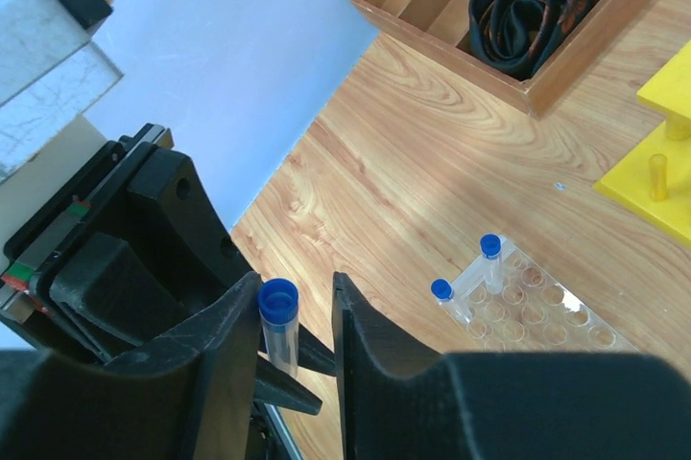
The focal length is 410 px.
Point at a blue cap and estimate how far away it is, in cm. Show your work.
Pixel: (279, 291)
Endpoints: (277, 279), (277, 324)
Size in the image = 324 - 279 = 45 px
Physical size ≈ 1.4 cm
Depth = focal length · physical size / size in the image = 410 · 1.4 / 45 = 12.8 cm
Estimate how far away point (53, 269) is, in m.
0.109
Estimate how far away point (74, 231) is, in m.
0.114
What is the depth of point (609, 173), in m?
0.301
